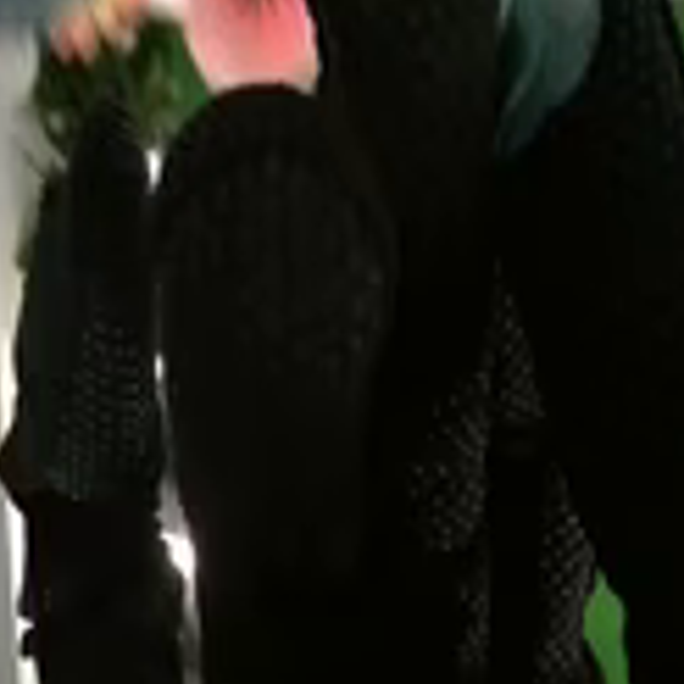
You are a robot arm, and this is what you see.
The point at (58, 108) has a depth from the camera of 281.3 cm.
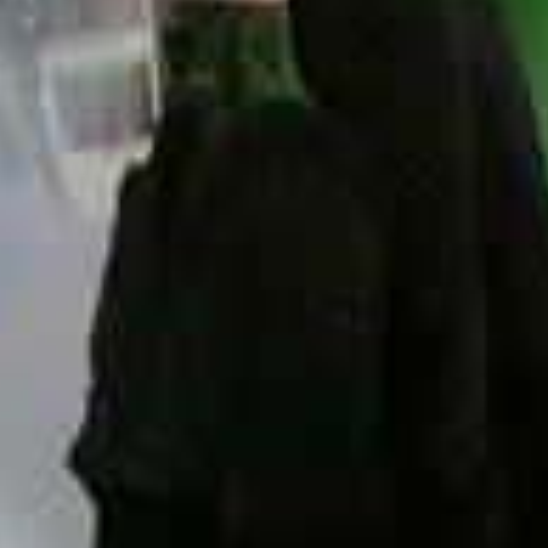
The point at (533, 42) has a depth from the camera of 119.7 cm.
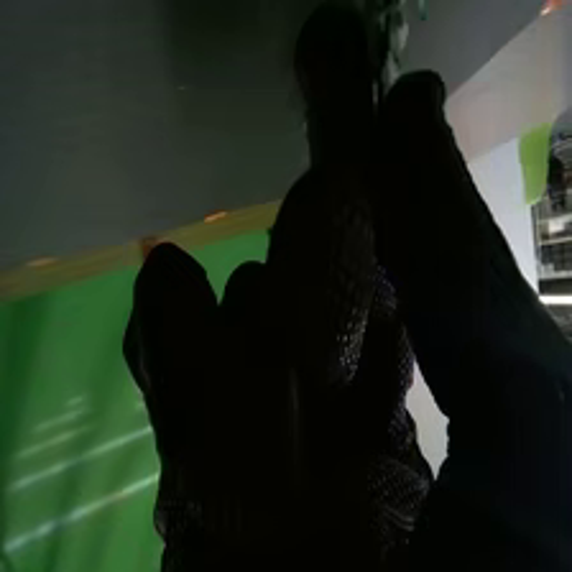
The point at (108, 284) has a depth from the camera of 120.4 cm.
